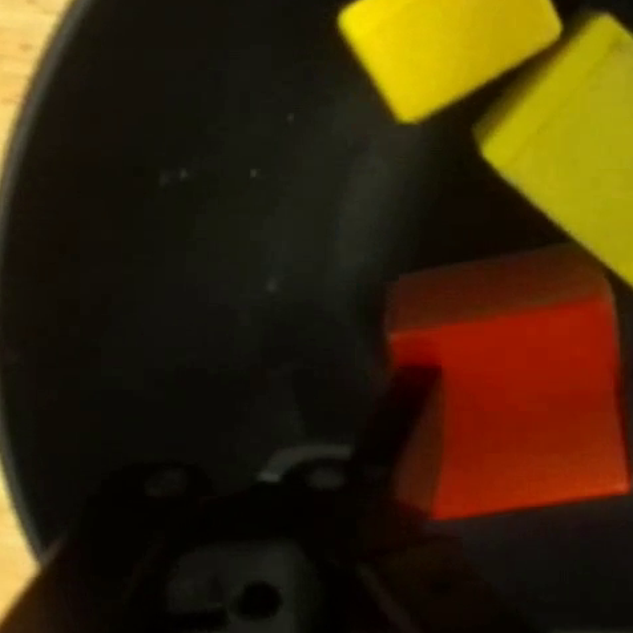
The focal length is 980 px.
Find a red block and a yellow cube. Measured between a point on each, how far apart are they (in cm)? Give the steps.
Red block: pixel (517, 377), depth ≈ 15.3 cm
Yellow cube: pixel (624, 158), depth ≈ 14.4 cm
Offset in the image plane ≈ 3.6 cm
Depth offset = 15.3 - 14.4 = 0.9 cm
Distance = √(offset in the image plane² + depth offset²) = √(3.6² + 0.9²) = 3.7 cm
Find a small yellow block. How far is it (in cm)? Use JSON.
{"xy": [452, 16], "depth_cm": 13.5}
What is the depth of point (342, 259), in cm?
17.4
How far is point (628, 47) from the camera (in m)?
0.136
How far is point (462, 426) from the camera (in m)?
0.156
